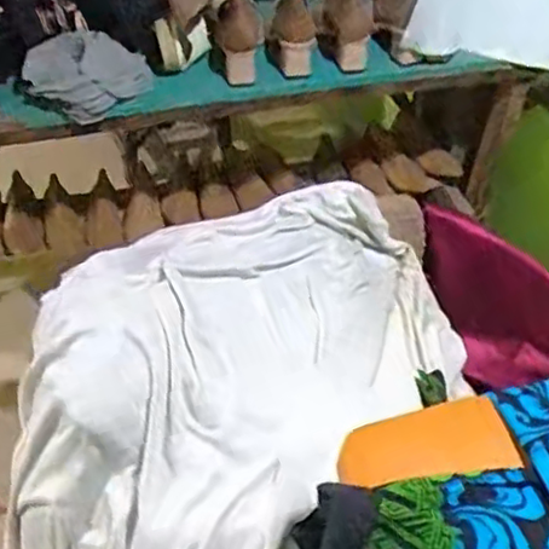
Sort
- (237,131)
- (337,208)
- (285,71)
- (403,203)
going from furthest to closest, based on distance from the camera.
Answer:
(237,131)
(285,71)
(403,203)
(337,208)

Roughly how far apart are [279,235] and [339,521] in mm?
484

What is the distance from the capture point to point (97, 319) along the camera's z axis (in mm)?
959

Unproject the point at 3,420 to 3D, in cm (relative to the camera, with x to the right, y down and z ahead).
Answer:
(-57.1, 30.7, 162.8)

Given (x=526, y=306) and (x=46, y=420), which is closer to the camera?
(x=46, y=420)

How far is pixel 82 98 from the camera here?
4.283 ft

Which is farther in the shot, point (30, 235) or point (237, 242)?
point (30, 235)

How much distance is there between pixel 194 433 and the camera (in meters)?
0.878

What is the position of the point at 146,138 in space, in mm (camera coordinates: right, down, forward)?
(-355, -379, 2182)

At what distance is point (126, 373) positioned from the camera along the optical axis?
90.5cm

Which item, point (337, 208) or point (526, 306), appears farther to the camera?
point (526, 306)

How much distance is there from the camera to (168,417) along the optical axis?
2.895 feet

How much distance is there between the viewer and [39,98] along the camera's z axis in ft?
4.175

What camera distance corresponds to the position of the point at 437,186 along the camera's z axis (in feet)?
6.226

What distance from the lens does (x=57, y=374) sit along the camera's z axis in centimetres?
93.4

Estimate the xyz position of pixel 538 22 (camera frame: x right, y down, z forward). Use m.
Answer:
(0.548, -0.523, 1.667)

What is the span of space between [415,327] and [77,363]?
0.457m

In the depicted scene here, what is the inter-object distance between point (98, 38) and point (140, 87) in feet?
0.348

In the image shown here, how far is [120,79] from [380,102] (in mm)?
791

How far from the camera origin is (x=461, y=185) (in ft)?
6.238

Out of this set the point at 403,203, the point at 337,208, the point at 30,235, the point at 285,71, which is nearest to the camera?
the point at 337,208

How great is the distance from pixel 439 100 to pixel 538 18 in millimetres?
298

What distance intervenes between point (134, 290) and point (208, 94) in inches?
21.78
